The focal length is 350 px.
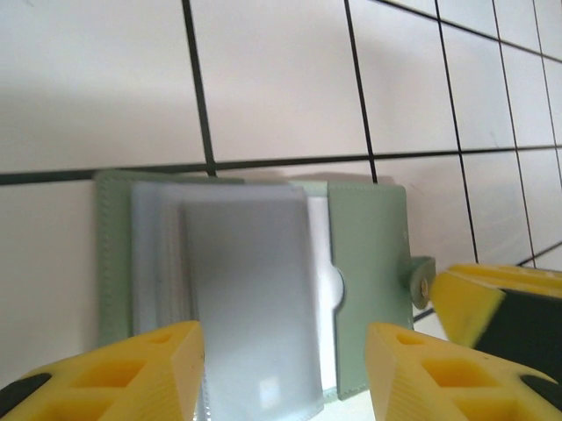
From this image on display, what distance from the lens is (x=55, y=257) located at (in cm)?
11.0

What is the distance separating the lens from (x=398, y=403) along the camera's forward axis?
71 millimetres

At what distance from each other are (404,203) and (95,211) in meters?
0.169

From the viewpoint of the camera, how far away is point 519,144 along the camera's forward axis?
1.041 ft

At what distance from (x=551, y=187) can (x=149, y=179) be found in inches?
15.65

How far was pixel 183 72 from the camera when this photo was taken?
14.0 centimetres

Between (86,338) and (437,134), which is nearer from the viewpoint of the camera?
(86,338)

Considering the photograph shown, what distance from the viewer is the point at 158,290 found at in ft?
0.394

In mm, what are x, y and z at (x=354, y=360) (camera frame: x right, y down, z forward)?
(38, 76, 177)

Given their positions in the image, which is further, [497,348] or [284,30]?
[284,30]

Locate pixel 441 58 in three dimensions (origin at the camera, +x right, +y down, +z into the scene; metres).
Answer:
(0.119, -0.113, 0.252)

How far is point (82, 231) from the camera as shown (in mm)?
115

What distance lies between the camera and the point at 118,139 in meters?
0.124

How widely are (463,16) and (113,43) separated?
27.5cm

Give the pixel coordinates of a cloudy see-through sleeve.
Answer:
(250,297)

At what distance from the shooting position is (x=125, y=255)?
0.385 ft

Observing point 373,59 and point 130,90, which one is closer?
point 130,90

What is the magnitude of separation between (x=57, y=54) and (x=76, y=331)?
0.302 ft
